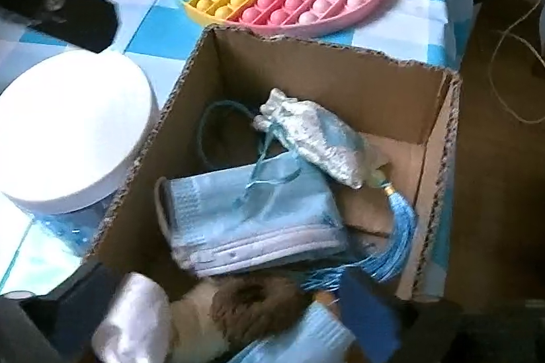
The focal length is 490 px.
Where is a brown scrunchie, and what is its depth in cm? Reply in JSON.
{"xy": [251, 307], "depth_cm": 21.1}
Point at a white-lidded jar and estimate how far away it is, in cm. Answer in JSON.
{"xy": [64, 133], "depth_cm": 23.2}
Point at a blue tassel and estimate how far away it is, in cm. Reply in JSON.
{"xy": [391, 259], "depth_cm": 21.6}
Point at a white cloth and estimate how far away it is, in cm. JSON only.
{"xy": [130, 342], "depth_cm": 18.8}
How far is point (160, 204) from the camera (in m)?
0.229
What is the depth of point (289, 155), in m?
0.248
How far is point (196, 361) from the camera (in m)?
0.207
